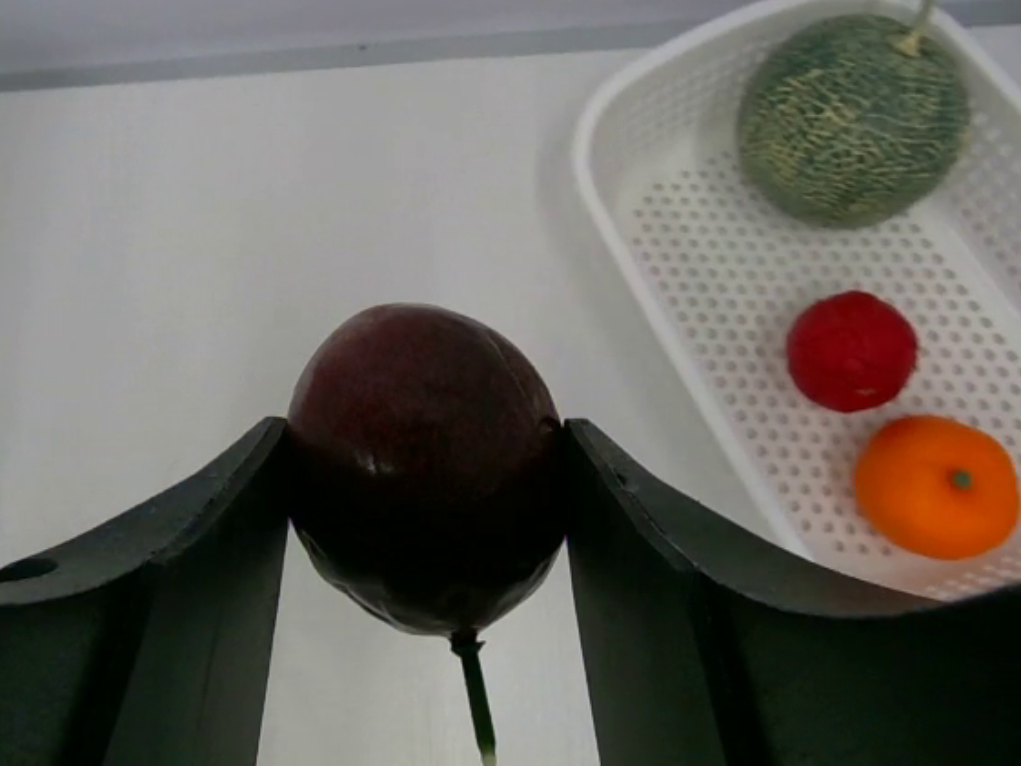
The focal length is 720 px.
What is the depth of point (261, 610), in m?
0.112
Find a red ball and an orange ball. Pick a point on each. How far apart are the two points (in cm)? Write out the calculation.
Red ball: at (850, 346), depth ≈ 38.0 cm
Orange ball: at (934, 479), depth ≈ 35.9 cm
Offset in the image plane ≈ 7.4 cm
Depth offset = 38.0 - 35.9 = 2.1 cm
Straight-line distance = √(offset in the image plane² + depth offset²) = √(7.4² + 2.1²) = 7.7 cm
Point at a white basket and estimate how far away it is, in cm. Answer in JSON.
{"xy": [721, 270], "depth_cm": 46.6}
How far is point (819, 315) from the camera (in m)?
0.394
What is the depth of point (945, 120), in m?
0.367
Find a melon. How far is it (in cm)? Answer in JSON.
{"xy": [854, 111], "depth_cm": 36.6}
